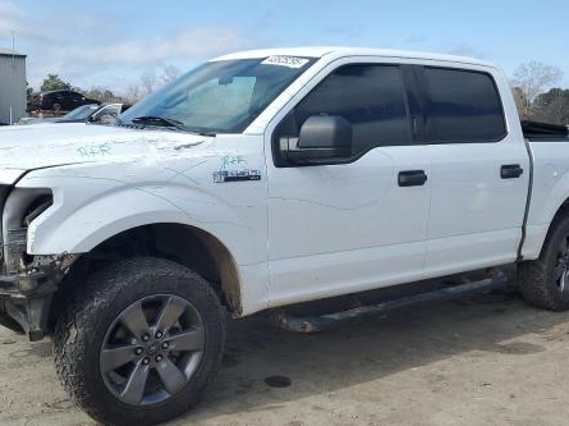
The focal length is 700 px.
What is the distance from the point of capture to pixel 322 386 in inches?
170

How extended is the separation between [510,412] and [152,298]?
7.04 feet

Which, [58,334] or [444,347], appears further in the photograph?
[444,347]

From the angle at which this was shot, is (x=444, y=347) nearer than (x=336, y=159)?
No

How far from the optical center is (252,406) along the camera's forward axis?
400 cm

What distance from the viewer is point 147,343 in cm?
359

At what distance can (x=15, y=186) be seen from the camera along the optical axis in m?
3.22

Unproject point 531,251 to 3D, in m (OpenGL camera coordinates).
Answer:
(2.02, -0.32, -5.74)

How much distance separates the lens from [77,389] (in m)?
3.42

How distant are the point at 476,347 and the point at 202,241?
7.79 ft

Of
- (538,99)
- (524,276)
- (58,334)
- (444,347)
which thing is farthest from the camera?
(538,99)

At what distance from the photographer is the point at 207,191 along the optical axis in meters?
3.73

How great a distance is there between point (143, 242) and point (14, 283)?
0.89 m

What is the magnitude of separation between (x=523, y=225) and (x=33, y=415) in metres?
3.88

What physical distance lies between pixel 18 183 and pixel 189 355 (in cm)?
130

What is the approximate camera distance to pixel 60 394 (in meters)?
4.07

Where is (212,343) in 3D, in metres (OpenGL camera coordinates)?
(-0.40, -0.72, -3.81)

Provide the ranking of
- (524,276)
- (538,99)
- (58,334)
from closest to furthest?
(58,334)
(524,276)
(538,99)

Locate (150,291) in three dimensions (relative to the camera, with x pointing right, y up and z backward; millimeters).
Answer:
(-693, -402, -3558)

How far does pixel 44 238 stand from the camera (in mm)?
3246

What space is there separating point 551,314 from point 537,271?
0.45 m

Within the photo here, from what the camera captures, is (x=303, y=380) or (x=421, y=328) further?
(x=421, y=328)

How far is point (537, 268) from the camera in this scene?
595cm
